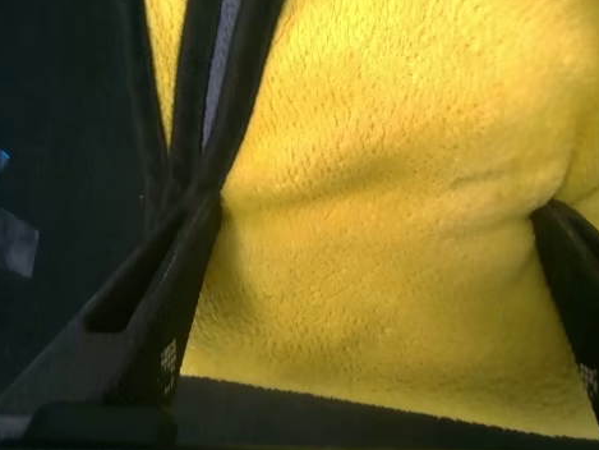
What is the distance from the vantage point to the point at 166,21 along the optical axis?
124 mm

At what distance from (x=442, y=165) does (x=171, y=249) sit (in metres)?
0.071

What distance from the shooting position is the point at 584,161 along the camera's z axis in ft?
0.336

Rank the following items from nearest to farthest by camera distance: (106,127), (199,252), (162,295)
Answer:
(162,295), (199,252), (106,127)

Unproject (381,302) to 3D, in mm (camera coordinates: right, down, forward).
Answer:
(24, 22, 118)

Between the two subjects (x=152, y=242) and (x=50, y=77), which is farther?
(x=50, y=77)

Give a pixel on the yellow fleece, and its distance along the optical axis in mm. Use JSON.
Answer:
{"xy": [405, 136], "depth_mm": 104}

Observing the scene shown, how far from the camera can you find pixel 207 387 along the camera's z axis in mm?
189

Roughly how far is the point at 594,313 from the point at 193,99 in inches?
4.64

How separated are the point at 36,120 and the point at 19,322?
0.093 metres

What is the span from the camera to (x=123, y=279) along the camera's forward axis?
0.090 m

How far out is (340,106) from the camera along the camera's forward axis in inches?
4.30

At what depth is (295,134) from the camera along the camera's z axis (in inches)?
4.51

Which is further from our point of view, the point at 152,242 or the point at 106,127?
the point at 106,127

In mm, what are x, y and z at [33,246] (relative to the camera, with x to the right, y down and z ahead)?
(-117, 9, 194)

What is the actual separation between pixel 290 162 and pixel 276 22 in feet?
0.125

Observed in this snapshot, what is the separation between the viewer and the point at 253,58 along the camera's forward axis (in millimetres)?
116

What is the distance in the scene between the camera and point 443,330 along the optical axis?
4.57 inches
